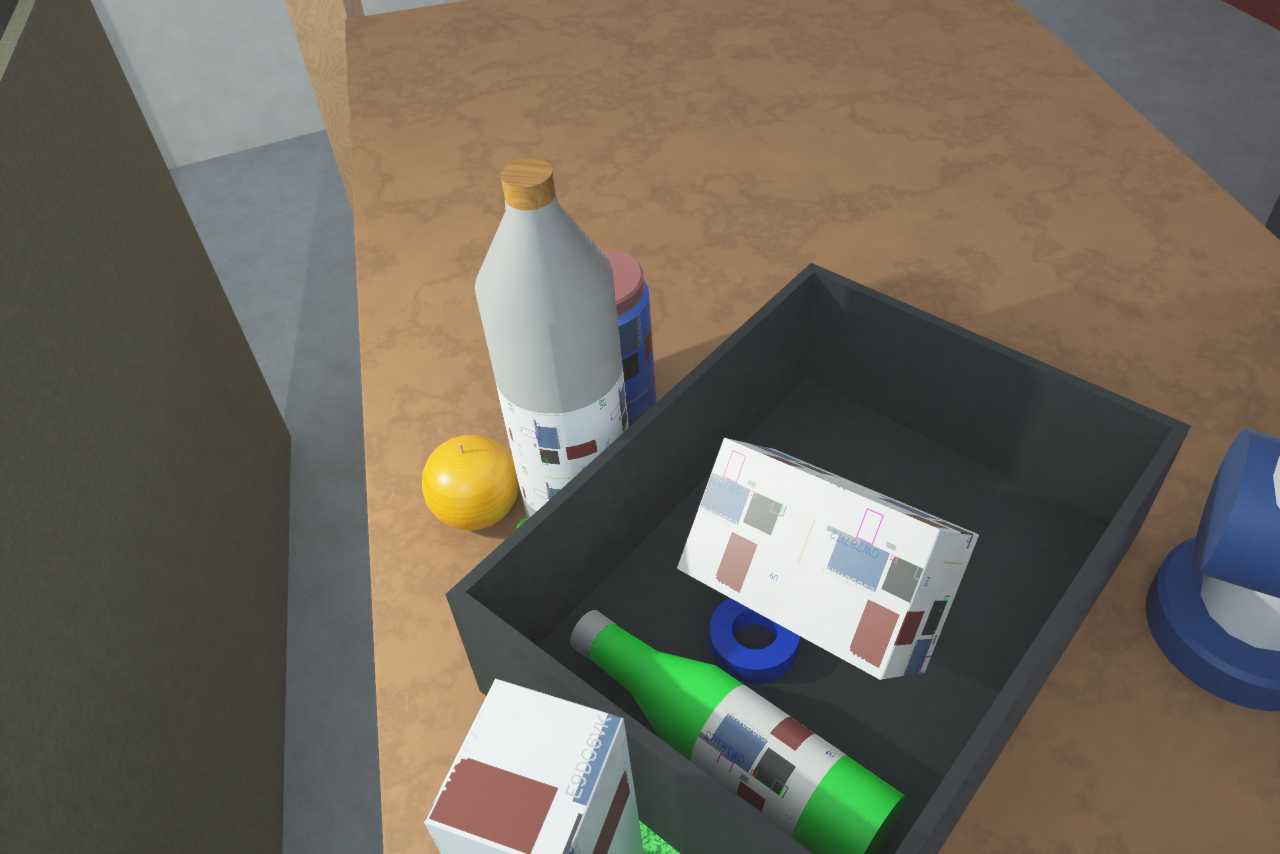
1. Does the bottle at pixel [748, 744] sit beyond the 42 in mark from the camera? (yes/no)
No
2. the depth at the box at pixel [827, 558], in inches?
Around 24.9 in
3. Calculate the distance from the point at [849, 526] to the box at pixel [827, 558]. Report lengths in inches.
Around 1.0 in
